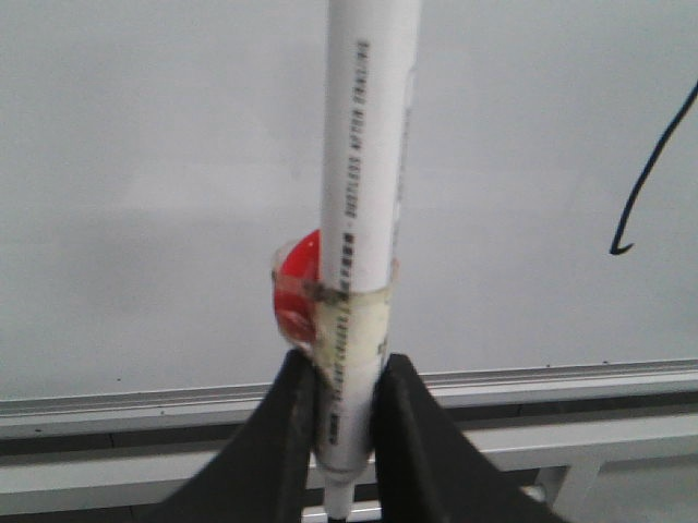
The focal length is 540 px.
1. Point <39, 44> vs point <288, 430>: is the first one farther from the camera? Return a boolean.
true
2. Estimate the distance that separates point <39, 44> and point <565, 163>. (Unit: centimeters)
17.4
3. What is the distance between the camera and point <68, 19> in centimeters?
14.9
